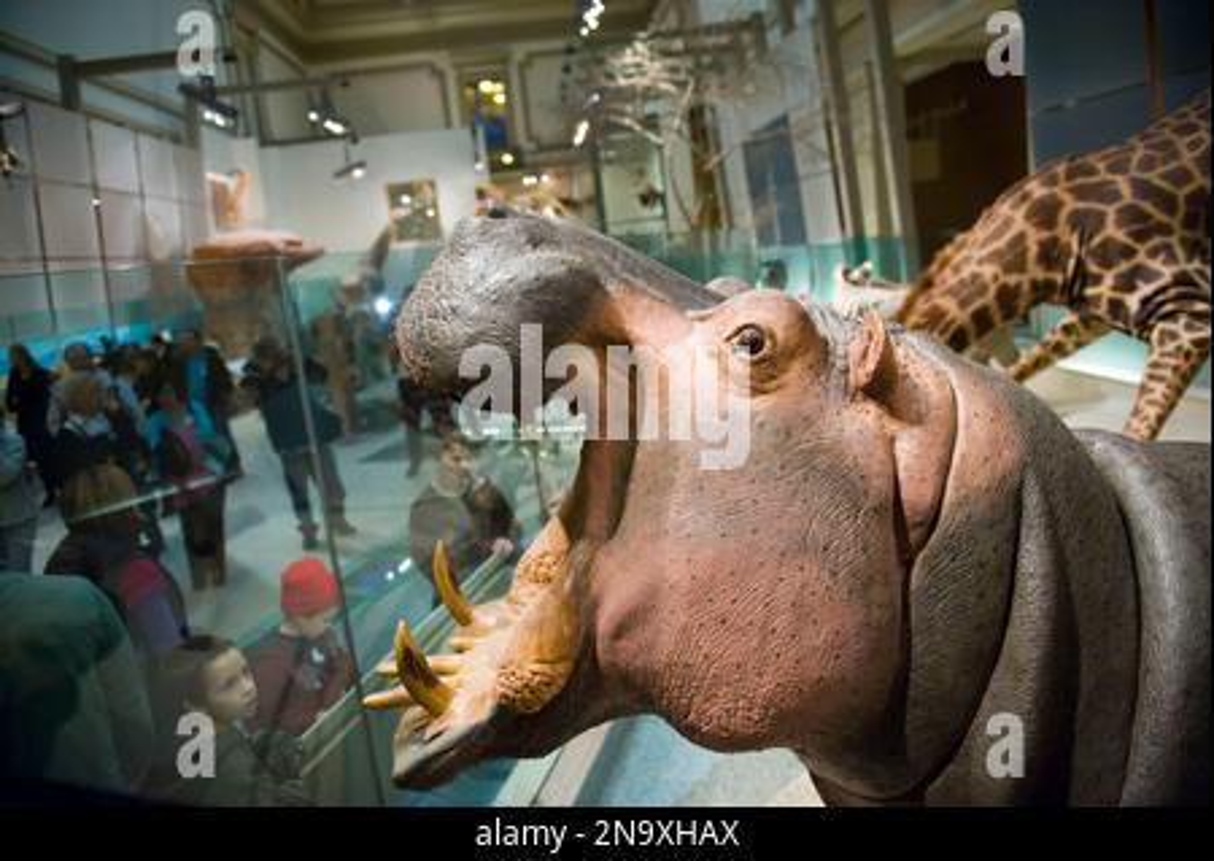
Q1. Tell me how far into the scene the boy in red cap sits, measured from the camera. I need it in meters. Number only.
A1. 3.86

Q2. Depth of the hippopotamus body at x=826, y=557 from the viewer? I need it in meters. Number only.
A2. 1.89

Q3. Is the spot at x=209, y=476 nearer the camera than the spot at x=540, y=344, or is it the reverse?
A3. spot at x=540, y=344

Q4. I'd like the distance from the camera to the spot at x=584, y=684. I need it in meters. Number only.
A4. 1.97

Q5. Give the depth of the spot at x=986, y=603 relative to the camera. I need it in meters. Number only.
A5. 1.93

